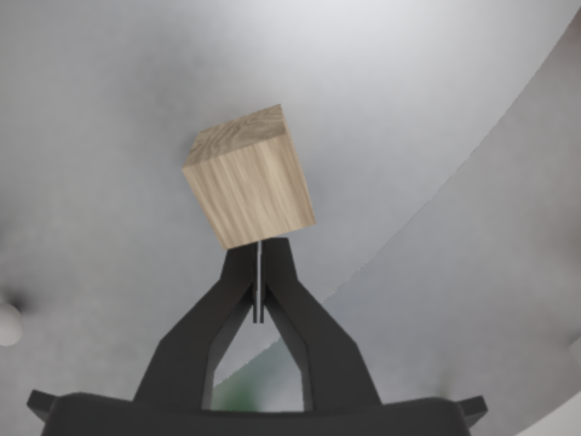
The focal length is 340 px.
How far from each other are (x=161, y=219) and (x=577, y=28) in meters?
1.127

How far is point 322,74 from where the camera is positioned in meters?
0.113

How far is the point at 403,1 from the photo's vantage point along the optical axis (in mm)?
99

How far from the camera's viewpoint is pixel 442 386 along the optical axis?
1.583m

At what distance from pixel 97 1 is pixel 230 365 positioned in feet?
0.687

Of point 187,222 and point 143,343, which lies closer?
point 187,222

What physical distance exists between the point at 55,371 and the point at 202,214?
21.7 centimetres

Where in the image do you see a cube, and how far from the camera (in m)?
[249,178], 0.098 m

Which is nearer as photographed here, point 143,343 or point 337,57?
point 337,57

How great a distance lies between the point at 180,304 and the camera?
0.564ft

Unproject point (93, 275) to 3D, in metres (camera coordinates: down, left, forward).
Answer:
(0.032, 0.102, 0.158)

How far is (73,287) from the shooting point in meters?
0.163

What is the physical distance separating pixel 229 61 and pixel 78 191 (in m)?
0.087

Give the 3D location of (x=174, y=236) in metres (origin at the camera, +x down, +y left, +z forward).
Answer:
(0.009, 0.051, 0.147)

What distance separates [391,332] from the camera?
4.003ft

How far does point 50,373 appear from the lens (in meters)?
0.222

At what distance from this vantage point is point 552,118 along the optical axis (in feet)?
2.551
